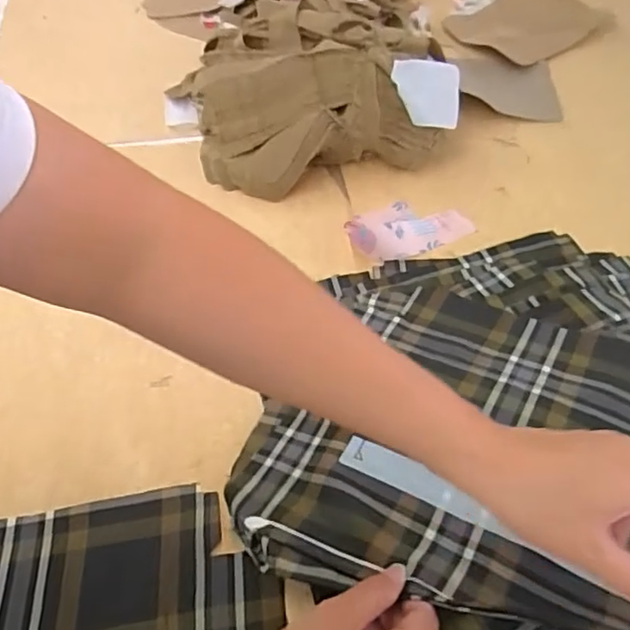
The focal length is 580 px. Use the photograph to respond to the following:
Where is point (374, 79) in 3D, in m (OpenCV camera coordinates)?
(0.066, -0.260, 0.614)

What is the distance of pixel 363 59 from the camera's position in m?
0.63

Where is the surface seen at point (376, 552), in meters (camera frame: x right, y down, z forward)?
(0.040, 0.151, 0.382)

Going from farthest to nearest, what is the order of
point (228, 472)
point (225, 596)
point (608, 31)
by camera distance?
point (608, 31) → point (228, 472) → point (225, 596)

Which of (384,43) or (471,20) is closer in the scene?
(384,43)

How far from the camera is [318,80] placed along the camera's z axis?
2.112 feet

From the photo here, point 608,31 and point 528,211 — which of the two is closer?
point 528,211

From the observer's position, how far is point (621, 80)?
0.71 meters

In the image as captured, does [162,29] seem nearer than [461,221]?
No

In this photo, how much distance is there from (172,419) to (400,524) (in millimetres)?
220

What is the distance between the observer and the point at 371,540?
388mm

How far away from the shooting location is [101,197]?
10.63 inches

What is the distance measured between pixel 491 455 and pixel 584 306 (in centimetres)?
29.1

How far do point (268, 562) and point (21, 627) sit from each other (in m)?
0.18

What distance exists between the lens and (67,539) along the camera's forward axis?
0.46 m

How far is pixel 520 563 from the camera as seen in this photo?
0.37m

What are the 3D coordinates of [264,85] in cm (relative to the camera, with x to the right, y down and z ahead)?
(-5.7, -26.2, 64.5)

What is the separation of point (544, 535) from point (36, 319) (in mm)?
463

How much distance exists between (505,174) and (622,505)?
457 mm

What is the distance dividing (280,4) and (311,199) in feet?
1.10

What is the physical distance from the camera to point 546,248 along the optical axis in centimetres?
58.9

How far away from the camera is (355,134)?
0.63 meters

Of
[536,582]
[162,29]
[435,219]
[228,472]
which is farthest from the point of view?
[162,29]
